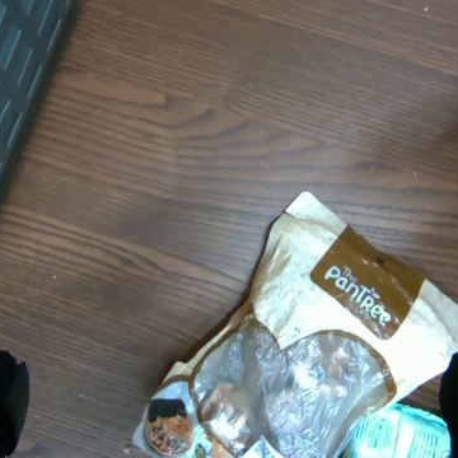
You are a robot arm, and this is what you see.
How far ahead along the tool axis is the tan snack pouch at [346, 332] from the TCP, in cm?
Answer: about 15.3cm
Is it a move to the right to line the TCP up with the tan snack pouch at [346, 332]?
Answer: yep
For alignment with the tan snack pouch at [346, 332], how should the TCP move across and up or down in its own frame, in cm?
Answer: right: 8.7cm / down: 11.5cm
